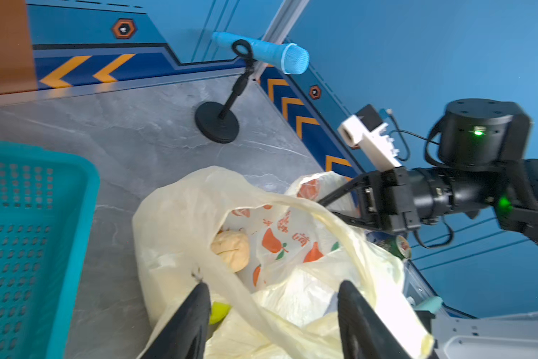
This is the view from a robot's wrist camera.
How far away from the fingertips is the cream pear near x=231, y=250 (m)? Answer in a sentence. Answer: Distance is 0.313 m.
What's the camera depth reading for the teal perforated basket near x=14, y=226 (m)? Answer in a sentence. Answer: It's about 0.315 m away.
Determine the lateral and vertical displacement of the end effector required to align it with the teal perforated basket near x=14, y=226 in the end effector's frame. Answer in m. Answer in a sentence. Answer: The sideways and vertical offset from the gripper's axis to the teal perforated basket near x=14, y=226 is 0.343 m left and 0.128 m down.
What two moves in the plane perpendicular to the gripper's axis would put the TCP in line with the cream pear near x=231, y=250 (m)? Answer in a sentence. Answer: To line the gripper up with the cream pear near x=231, y=250 in its own frame, it should move 0.073 m left and 0.210 m down.
